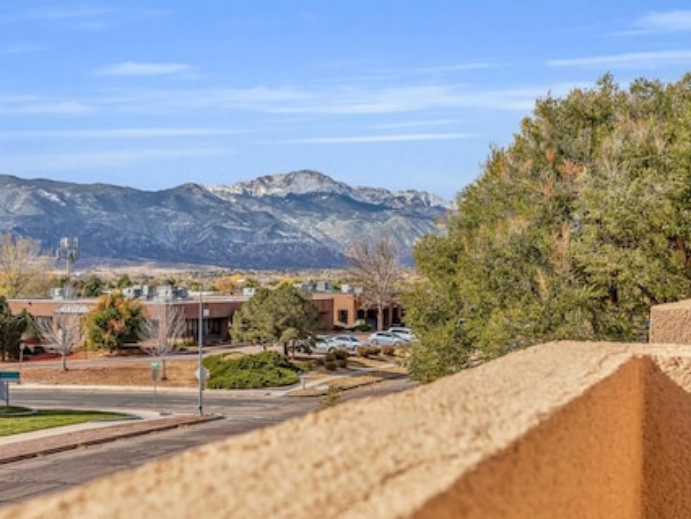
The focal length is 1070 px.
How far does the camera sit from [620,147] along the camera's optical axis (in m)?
27.7

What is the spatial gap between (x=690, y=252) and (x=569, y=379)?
2413 centimetres

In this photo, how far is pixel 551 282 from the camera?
2637cm

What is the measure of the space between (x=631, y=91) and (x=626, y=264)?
45.2 ft

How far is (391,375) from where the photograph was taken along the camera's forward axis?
62282 millimetres

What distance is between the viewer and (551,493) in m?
2.85

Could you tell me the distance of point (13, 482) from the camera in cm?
2728

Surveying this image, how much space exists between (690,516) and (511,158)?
99.3 feet

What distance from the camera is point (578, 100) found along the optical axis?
3452cm

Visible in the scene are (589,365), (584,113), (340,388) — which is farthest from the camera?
(340,388)

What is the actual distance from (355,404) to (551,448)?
1.81ft

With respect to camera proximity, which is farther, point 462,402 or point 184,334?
point 184,334

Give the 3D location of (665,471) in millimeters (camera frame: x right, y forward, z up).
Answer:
(1386, 4675, -916)

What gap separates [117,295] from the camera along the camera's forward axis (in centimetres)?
7250

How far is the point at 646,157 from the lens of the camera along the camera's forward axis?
88.0 ft

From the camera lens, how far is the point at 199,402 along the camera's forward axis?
4750 centimetres

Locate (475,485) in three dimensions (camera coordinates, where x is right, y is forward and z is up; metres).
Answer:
(0.28, 2.29, -0.48)

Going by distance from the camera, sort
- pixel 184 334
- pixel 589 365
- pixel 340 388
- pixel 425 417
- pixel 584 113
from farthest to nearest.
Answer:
pixel 184 334 > pixel 340 388 > pixel 584 113 > pixel 589 365 > pixel 425 417

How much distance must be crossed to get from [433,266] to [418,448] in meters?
34.6

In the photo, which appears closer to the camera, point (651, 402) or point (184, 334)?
point (651, 402)

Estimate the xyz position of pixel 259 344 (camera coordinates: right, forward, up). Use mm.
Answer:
(-6161, 76327, -6046)

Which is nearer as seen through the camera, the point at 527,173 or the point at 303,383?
the point at 527,173

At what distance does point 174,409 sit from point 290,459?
4649cm
